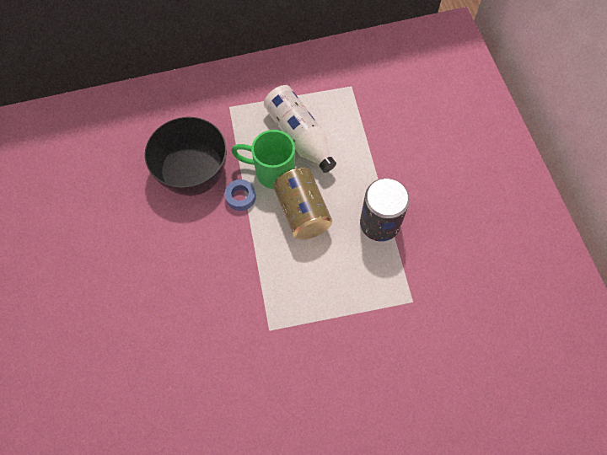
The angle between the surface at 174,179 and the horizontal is 0 degrees.
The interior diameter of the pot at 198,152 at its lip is 142 mm.
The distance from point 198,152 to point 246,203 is 152 mm.
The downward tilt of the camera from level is 67 degrees.
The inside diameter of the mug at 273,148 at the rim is 69 mm.
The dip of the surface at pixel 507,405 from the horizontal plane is 0 degrees.
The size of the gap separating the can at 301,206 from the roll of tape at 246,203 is 37 mm.
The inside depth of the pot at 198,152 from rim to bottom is 62 mm.
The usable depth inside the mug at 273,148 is 77 mm.
